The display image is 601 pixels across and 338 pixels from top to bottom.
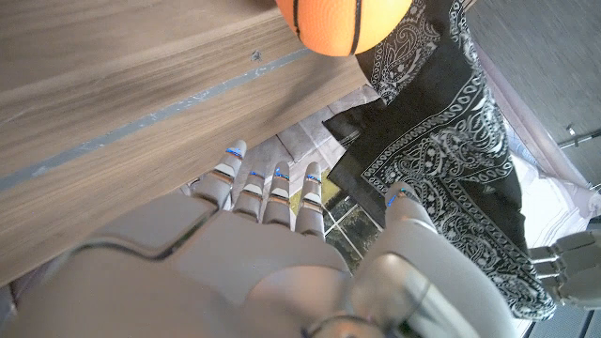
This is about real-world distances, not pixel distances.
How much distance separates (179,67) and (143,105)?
0.195 feet

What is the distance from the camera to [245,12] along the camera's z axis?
0.698 feet

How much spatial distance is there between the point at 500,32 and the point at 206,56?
194.6 centimetres

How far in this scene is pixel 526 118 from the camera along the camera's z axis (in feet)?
2.688

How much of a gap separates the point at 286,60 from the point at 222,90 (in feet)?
0.357

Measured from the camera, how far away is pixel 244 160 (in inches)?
21.43

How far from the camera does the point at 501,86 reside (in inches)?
32.12

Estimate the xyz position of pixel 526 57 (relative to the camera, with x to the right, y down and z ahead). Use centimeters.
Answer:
(141.2, -69.8, 132.9)

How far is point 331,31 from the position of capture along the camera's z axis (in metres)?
0.148

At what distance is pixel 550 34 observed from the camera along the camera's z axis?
4.009ft

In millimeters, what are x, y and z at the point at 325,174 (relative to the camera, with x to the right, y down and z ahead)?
(58, -6, 582)

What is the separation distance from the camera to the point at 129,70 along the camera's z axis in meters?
0.190

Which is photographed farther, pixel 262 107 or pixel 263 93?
pixel 262 107

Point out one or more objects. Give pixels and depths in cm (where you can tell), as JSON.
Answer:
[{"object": "ball", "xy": [343, 23], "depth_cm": 14.1}, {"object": "bandana", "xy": [441, 161]}]

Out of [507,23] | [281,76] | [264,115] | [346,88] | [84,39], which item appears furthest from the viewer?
[507,23]

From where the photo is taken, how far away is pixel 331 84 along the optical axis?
0.513m

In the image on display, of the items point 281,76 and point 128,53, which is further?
point 281,76

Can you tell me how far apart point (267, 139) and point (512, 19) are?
177.8cm
